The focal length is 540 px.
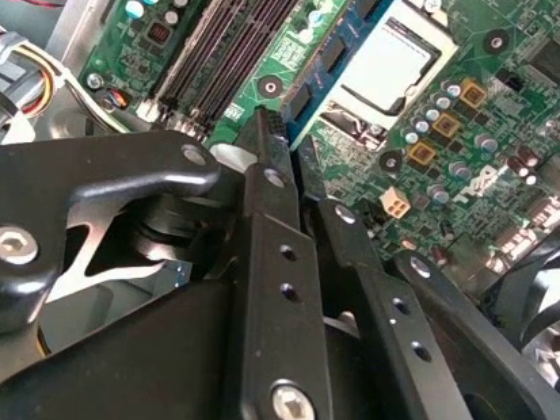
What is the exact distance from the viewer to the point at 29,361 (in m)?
0.070

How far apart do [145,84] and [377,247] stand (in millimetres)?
156

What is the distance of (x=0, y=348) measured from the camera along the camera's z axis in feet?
0.227

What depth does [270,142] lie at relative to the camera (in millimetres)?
151

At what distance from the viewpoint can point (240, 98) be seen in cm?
26.1

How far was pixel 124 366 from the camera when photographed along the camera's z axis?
0.068 meters

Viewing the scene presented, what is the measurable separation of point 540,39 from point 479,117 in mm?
43

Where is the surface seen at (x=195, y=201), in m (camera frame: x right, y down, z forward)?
(-0.018, -0.002, 0.114)

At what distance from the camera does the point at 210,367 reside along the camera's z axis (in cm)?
7.5

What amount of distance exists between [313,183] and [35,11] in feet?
0.611

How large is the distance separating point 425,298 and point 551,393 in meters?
0.028

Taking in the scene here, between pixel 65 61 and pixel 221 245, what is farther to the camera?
pixel 65 61

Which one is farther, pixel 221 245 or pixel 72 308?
pixel 72 308

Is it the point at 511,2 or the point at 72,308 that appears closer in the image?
the point at 511,2

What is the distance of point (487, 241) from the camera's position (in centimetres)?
31.4

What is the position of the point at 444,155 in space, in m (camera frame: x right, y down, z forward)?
(0.084, -0.029, 0.283)

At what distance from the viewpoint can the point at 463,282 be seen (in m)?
0.303
